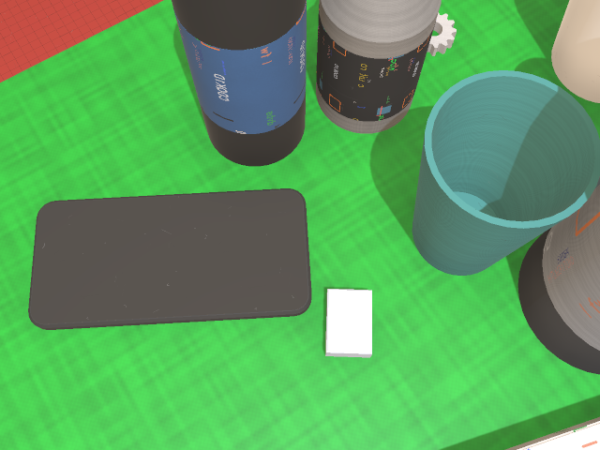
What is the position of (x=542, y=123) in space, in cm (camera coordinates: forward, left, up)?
(30.8, -11.2, 4.7)

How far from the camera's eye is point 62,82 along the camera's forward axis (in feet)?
1.362

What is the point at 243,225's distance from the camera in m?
0.372

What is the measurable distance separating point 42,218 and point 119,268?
2.14 inches

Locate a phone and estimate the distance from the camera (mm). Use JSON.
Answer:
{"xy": [170, 259], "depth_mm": 365}

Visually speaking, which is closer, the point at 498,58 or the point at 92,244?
the point at 92,244

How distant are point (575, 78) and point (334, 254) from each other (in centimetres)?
18.1

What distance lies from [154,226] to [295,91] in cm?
11.0

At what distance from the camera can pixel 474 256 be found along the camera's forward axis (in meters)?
0.322

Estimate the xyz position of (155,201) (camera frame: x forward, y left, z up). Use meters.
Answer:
(0.378, 0.082, 0.014)

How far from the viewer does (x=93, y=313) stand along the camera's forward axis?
0.355 meters

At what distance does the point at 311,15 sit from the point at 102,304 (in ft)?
0.737

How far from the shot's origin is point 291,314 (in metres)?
0.356

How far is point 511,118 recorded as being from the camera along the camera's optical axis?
1.041 ft

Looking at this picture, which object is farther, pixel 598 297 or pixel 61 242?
pixel 61 242

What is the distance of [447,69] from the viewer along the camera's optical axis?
1.370 ft

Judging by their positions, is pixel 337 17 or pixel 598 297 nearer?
pixel 598 297

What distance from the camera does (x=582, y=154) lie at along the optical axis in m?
0.290
